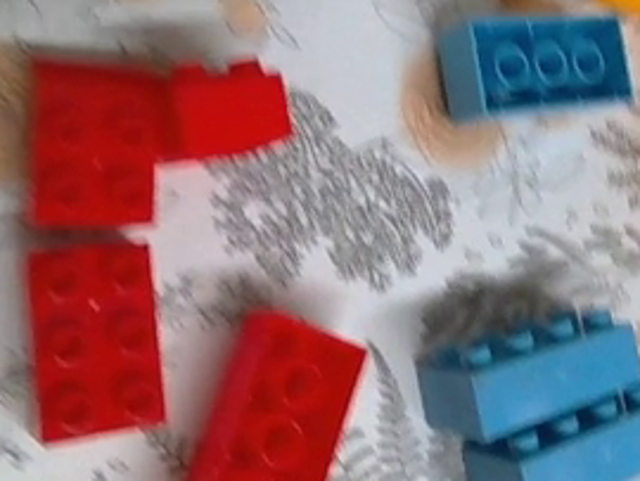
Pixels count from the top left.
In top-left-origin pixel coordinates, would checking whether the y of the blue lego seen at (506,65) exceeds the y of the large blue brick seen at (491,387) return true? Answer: No.
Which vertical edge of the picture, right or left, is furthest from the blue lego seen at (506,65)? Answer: Left.
